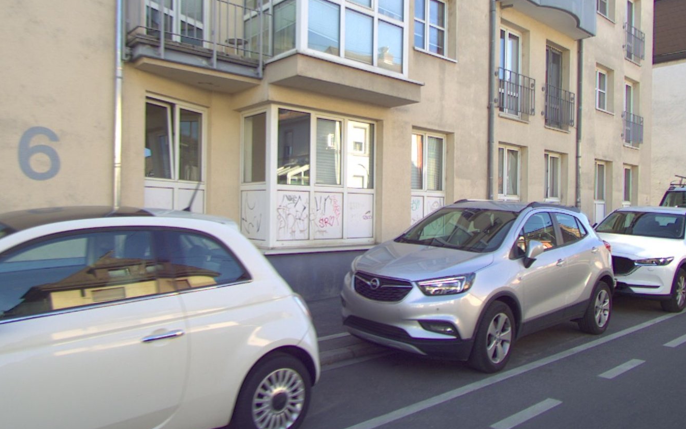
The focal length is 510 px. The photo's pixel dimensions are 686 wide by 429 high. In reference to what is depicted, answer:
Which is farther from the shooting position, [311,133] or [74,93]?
[311,133]

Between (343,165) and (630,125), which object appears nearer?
(343,165)

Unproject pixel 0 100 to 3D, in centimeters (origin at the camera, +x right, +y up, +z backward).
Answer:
(-375, 120, -552)

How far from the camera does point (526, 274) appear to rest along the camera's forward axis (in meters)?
5.32

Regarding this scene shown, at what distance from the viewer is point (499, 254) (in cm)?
517

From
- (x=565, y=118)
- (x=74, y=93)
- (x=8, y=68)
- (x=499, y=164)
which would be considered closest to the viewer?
(x=8, y=68)

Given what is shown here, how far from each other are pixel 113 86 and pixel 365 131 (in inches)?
169

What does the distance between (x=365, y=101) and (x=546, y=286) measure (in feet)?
14.7

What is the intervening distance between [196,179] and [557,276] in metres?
5.32

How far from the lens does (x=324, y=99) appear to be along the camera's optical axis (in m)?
8.25

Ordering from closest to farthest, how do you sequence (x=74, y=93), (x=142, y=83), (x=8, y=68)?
(x=8, y=68)
(x=74, y=93)
(x=142, y=83)

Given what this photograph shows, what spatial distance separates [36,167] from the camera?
5.84m

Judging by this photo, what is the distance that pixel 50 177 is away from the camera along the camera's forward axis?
19.6 ft

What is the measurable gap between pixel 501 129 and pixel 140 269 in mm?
10264

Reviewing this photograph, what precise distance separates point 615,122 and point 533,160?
511 centimetres

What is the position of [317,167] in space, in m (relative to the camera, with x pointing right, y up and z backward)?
(-0.43, 0.74, -8.40)

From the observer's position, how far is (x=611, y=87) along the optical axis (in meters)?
16.1

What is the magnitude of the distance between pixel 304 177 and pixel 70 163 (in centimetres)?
378

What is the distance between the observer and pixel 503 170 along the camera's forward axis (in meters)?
12.4

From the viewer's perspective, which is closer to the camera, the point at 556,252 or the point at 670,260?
the point at 556,252

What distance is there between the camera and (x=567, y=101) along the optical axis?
13.9m

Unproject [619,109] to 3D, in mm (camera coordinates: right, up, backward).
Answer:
(8538, 3121, -16043)

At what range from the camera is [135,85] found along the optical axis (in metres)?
6.87
